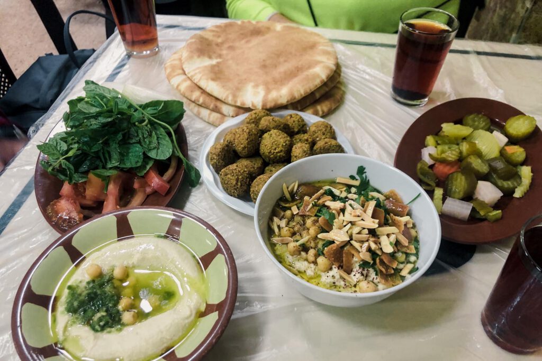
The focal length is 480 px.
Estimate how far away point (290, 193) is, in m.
0.462
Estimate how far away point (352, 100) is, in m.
0.633
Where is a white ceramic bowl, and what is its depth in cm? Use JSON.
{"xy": [376, 179], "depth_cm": 45.9}
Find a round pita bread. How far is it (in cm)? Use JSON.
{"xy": [258, 62], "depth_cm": 63.2}
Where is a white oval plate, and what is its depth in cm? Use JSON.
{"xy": [219, 136], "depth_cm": 54.3}
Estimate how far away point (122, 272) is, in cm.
40.4
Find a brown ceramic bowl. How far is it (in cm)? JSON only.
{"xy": [54, 184], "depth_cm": 49.6}
